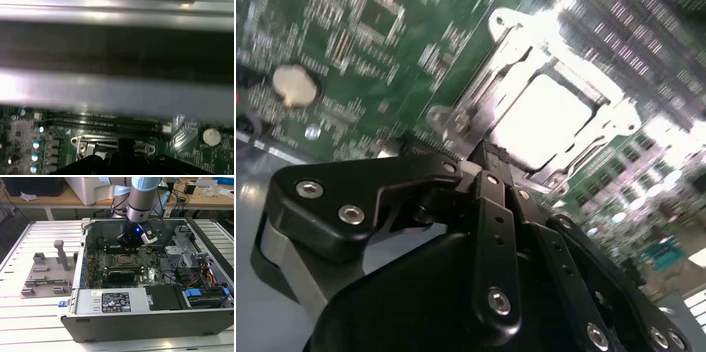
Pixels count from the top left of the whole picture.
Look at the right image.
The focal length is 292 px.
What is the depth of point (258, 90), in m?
0.148
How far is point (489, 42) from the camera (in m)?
0.138
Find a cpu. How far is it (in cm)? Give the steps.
Pixel: (540, 121)
Endpoints: (514, 159), (569, 91)
Apparent span = sqrt((569 - 514)^2 + (159 - 91)^2) = 87 px
True span ≈ 4.7 cm
Distance = focal length * true span / apparent span = 292 * 4.7 / 87 = 15.8 cm
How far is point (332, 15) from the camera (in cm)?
13.0
